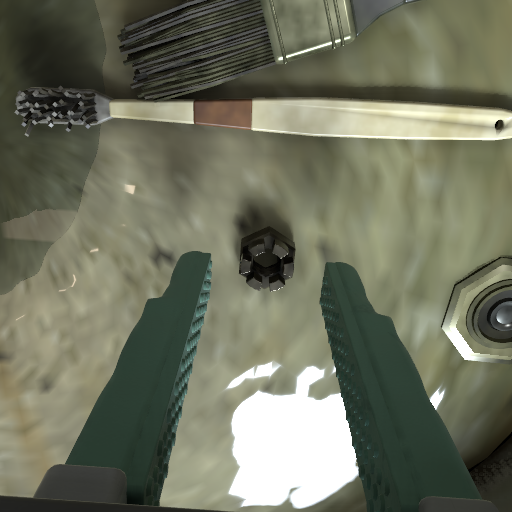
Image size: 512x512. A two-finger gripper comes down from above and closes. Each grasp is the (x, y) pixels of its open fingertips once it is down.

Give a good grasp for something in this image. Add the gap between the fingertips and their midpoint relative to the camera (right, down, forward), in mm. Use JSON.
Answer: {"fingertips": [[211, 256], [322, 255]], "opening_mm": 46, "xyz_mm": [5, 0, 189]}

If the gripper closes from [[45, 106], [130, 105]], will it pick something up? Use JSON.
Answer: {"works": false, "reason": "finger_hits_object"}

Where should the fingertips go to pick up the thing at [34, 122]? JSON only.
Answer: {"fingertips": [[45, 50], [70, 159]]}

